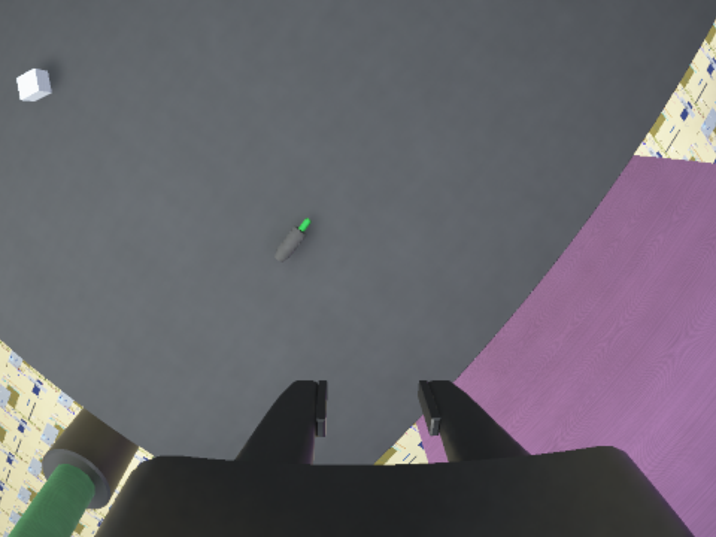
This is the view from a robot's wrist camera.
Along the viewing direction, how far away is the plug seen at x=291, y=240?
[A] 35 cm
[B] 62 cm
A
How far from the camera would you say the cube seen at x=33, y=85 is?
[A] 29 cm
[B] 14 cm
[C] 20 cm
A
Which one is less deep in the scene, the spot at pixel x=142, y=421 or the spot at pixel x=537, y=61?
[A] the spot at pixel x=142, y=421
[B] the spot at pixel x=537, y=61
B
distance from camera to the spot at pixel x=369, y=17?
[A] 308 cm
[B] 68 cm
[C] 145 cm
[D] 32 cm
D
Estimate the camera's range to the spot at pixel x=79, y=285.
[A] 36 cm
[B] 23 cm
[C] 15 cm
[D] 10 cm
A
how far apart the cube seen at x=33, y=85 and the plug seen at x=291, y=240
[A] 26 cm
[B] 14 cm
A
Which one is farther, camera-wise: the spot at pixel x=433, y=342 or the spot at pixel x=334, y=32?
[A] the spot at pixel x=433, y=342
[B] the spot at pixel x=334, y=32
A
